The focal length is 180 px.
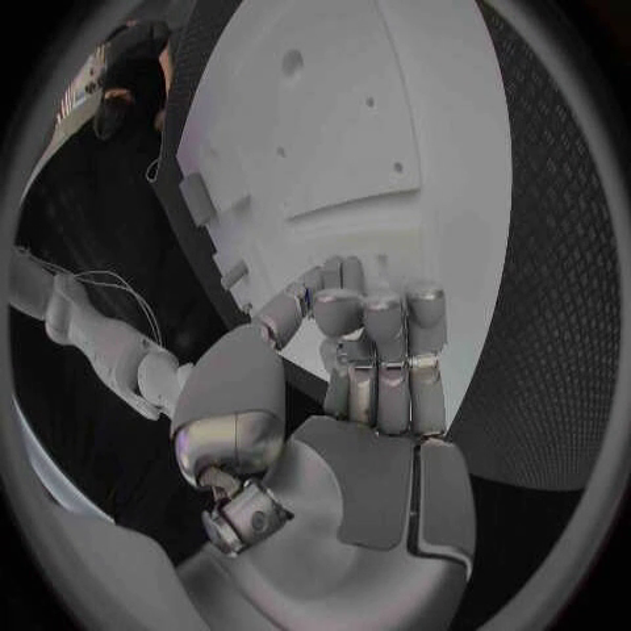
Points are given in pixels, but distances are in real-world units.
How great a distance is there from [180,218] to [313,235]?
1.337ft

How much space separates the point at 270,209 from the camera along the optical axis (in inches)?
6.24

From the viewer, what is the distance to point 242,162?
144mm

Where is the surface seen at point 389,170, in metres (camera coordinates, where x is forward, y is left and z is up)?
(0.082, -0.038, 0.063)

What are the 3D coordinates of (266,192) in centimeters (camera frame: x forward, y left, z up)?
(14.9, 4.9, 9.0)

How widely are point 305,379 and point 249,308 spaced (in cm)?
17.7

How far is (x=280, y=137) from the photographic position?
106 mm

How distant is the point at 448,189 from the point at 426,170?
1.5 centimetres

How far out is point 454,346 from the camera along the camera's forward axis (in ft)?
0.40

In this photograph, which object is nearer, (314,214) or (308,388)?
(314,214)

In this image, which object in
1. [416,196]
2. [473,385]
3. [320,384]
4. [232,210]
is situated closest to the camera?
[416,196]

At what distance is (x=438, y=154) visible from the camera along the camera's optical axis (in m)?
0.07

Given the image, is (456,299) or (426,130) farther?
(456,299)

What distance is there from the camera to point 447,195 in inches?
2.96

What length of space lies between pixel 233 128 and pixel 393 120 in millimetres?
148

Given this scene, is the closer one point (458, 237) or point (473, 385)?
point (458, 237)

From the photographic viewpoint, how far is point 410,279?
11.0cm

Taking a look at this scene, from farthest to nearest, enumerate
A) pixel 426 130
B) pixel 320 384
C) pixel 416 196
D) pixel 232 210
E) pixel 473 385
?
pixel 320 384 > pixel 232 210 > pixel 473 385 > pixel 416 196 > pixel 426 130

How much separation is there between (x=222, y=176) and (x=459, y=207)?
0.20 meters

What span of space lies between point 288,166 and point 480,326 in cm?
16.9

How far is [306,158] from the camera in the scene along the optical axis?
10.5cm

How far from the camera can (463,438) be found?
0.17 meters

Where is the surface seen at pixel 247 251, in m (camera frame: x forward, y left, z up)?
(0.204, 0.087, 0.060)
